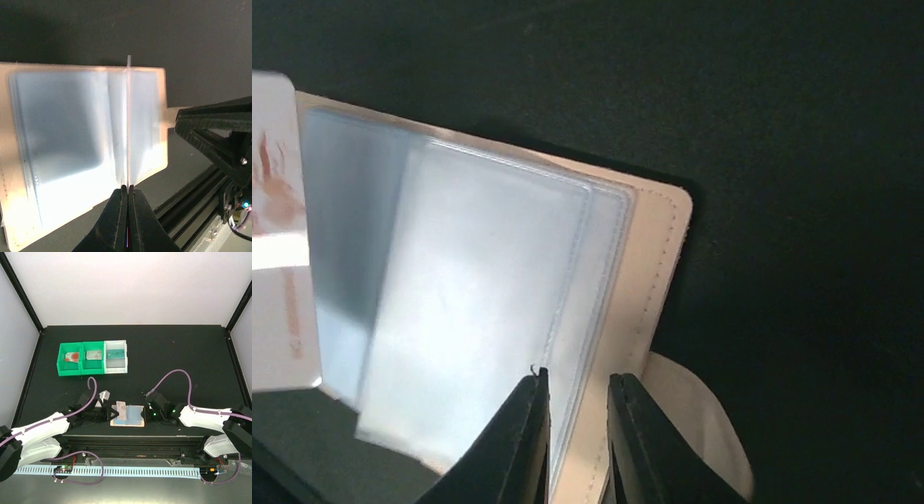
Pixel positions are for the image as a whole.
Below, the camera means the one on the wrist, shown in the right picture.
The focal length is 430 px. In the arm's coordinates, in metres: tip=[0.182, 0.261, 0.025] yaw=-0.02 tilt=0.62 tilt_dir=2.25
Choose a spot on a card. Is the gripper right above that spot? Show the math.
Card: pixel (255, 234)
Going straight down, the gripper lands at: (603, 378)
Error right in the image ≈ -0.081 m
Error up in the image ≈ 0.037 m
Image right, in the arm's axes = (cos(yaw), sin(yaw)) = (cos(-0.02), sin(-0.02)) = (1.000, -0.020)
Image up, in the arm's axes = (-sin(yaw), cos(yaw)) = (0.020, 1.000)
Move = error right × image right + error up × image up = -0.081 × (1.000, -0.020) + 0.037 × (0.020, 1.000) = (-0.080, 0.039) m
New position = tip + move = (0.182, 0.261) + (-0.080, 0.039) = (0.102, 0.300) m
Distance to move = √((-0.080)² + 0.039²) = 0.089 m
Lined up (within 0.02 m)? 0.089 ≥ 0.02, so no
